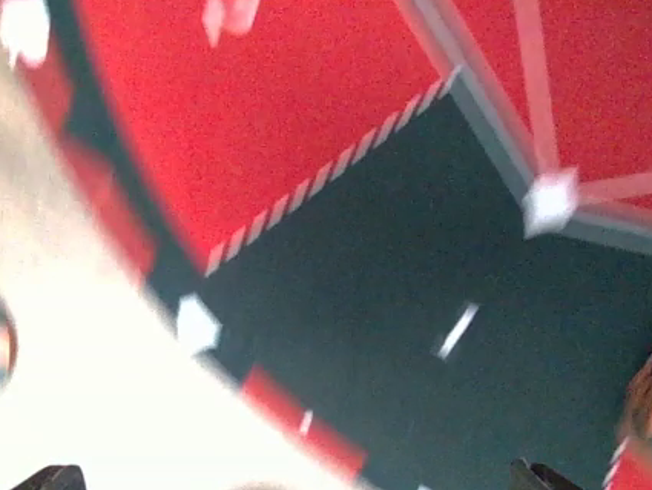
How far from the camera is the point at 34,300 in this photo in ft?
0.551

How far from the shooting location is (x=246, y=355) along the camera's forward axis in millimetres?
171

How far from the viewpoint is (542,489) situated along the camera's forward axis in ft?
0.269

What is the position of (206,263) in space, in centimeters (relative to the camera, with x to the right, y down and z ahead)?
(-3.4, 0.5, 16.9)

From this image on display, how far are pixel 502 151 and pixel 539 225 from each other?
0.93 inches

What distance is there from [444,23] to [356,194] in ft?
0.170

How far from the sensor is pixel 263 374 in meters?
0.172

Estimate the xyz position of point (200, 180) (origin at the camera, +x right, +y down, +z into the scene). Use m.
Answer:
(-0.035, -0.018, 0.167)

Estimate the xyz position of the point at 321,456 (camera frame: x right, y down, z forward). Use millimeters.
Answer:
(-1, 63, 175)

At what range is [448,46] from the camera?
0.170 m

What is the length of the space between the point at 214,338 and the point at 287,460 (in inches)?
1.72

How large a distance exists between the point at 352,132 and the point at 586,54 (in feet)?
0.224

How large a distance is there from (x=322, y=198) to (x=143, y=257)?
53mm

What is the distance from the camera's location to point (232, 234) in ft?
0.554

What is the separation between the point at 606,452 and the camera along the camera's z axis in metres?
0.181

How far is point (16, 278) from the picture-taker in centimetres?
16.7

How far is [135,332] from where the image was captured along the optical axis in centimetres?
17.1

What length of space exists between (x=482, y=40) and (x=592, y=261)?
7.0 centimetres
